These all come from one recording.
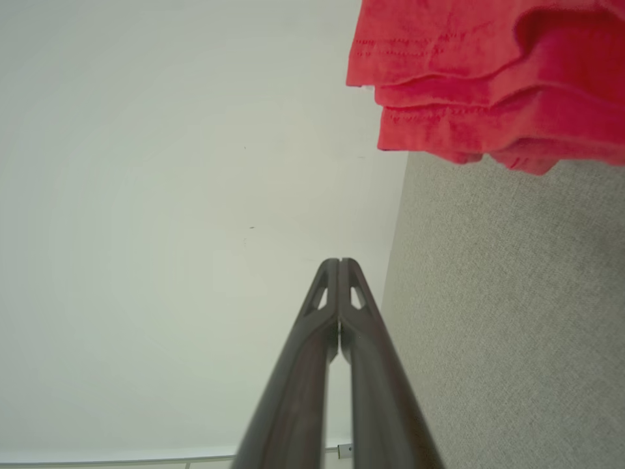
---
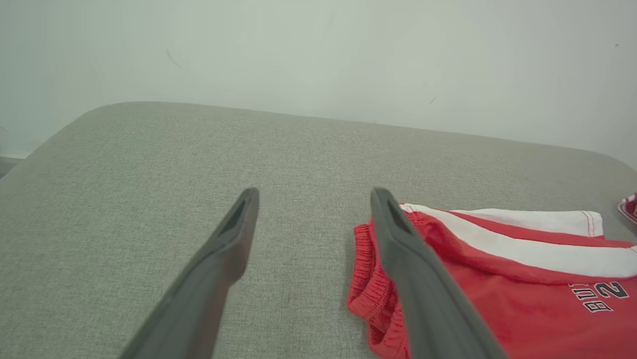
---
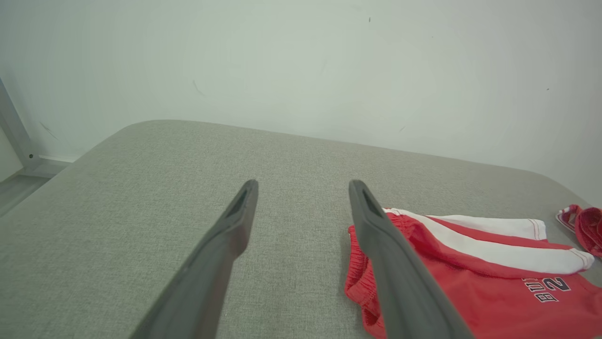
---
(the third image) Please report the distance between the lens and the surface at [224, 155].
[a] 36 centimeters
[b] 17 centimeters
[a] 36 centimeters
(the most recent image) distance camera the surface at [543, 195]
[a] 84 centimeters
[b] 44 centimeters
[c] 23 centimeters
[b] 44 centimeters
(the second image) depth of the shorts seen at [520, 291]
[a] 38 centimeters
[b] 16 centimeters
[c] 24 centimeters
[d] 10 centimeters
[c] 24 centimeters
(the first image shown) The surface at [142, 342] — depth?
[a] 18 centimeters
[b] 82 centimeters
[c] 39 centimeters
[b] 82 centimeters
